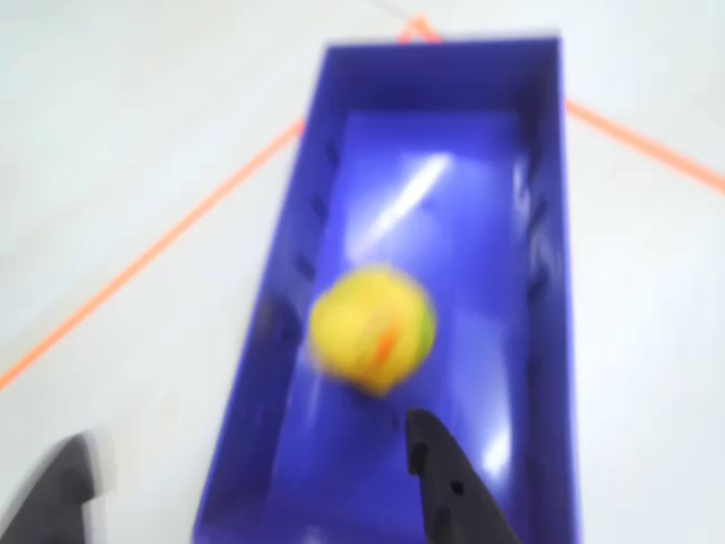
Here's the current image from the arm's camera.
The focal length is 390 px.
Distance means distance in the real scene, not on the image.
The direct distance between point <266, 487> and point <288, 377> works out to 5.5cm.
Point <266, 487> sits 19.5cm from the camera.
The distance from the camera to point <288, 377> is 21.6cm.
